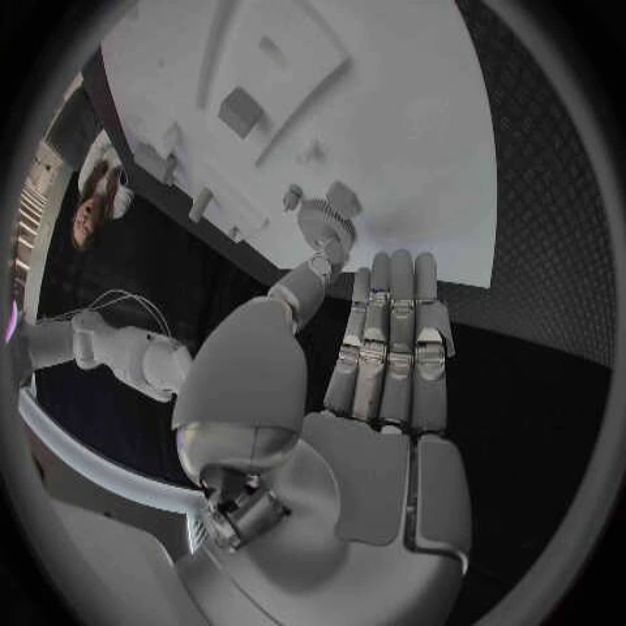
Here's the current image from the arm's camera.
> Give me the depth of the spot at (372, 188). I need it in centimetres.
I'd estimate 10.9 centimetres.
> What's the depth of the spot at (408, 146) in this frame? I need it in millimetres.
It's roughly 71 millimetres from the lens.
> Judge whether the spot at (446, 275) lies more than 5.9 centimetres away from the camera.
yep
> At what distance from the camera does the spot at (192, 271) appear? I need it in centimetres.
It's about 105.8 centimetres away.
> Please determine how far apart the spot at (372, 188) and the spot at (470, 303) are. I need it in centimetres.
It's about 15.3 centimetres.
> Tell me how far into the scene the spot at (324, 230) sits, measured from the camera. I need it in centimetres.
I'd say 15.5 centimetres.
